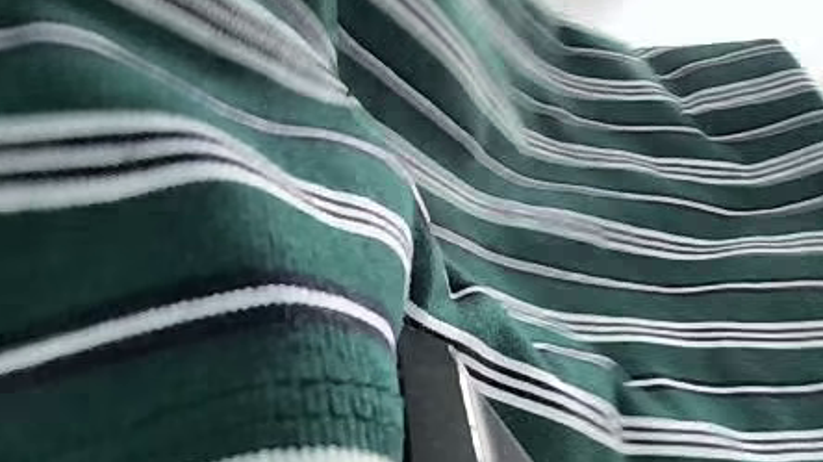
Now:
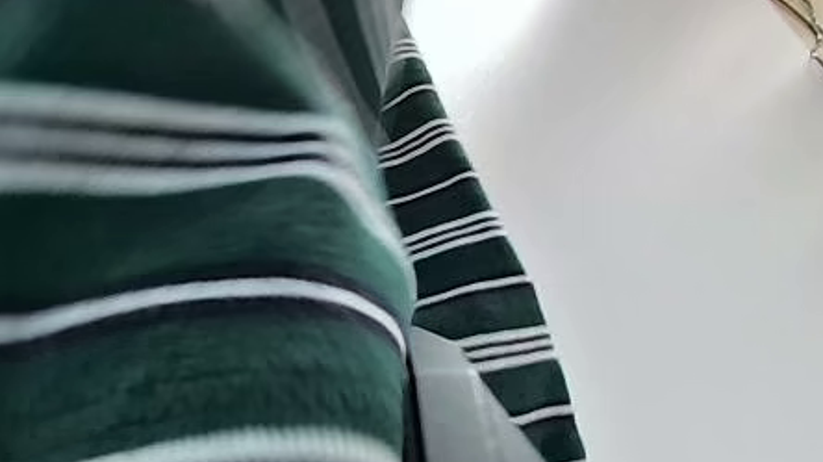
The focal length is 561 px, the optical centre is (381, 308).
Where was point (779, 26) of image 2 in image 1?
out of view
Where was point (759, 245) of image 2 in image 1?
out of view
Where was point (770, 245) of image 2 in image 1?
out of view
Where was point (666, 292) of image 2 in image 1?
out of view
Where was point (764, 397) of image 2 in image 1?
out of view
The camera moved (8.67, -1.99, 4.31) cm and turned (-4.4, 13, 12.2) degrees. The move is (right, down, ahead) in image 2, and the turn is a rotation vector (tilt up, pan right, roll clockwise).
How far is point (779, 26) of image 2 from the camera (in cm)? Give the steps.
In image 1: out of view, so can't triangulate
Estimated depth ≈ 50.5 cm
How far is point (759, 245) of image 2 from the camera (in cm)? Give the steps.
In image 1: out of view, so can't triangulate
Estimated depth ≈ 26.4 cm
